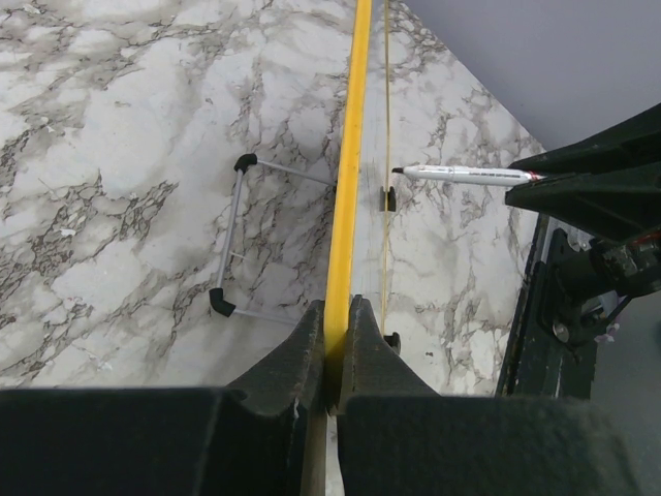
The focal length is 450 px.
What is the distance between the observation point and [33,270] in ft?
1.00

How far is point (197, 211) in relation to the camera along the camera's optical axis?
1.253 ft

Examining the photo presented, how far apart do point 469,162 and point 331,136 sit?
233 millimetres

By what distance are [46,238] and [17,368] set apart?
0.09 metres

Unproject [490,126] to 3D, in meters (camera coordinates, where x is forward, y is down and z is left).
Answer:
(0.701, -0.195, -0.256)

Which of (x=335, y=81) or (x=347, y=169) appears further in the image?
(x=335, y=81)

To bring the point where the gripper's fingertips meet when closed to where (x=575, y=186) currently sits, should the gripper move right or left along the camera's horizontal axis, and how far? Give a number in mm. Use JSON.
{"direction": "right", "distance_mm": 131}

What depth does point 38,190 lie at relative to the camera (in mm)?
327

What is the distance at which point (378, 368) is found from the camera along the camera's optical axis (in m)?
0.09

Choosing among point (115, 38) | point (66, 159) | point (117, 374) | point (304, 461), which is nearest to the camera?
point (304, 461)

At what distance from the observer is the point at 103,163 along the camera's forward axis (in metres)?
0.36

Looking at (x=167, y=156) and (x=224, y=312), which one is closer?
(x=224, y=312)

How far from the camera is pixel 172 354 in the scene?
1.064 ft

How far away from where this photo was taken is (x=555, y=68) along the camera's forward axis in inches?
28.14

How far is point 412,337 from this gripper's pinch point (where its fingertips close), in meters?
0.31

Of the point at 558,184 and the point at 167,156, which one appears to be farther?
the point at 167,156

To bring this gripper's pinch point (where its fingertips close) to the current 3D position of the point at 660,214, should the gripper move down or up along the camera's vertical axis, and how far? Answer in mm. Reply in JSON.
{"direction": "up", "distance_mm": 39}

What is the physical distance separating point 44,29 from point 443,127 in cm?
46.6

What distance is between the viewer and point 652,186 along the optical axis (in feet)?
0.70

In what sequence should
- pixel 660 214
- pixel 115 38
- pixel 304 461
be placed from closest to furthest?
1. pixel 304 461
2. pixel 660 214
3. pixel 115 38

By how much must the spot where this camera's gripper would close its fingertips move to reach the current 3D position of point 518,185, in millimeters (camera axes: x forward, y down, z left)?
(106, -57, -107)

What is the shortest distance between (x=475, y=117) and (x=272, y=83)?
0.35 meters

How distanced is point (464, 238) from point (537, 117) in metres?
0.38

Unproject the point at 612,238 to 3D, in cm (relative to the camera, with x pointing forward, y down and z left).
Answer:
(26.4, -0.6, -17.5)

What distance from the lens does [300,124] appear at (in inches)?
19.12

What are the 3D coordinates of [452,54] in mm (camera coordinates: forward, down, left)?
(777, -342, -217)

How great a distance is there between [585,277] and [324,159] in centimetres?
37.3
